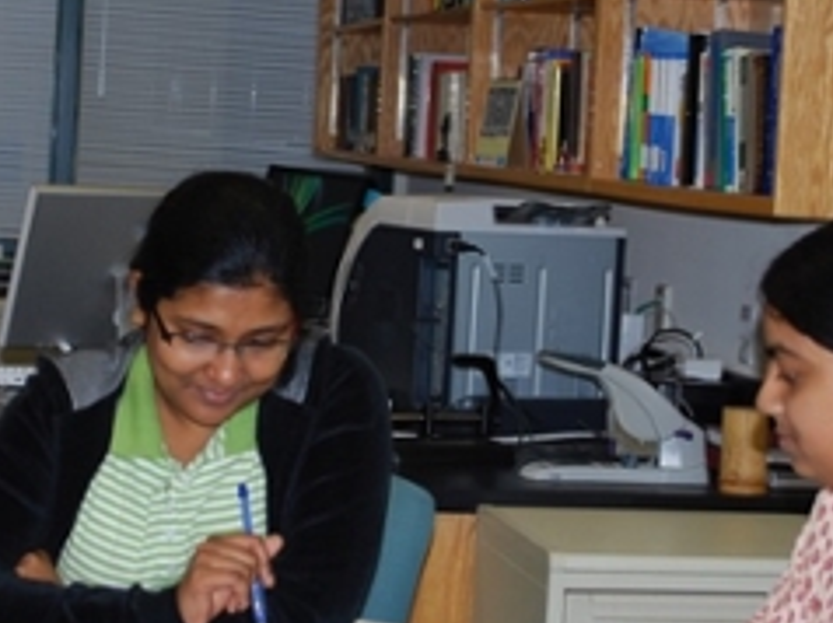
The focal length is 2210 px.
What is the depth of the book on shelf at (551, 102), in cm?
491.4
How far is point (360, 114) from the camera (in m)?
6.76
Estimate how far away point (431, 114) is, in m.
6.01
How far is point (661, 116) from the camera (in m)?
4.25
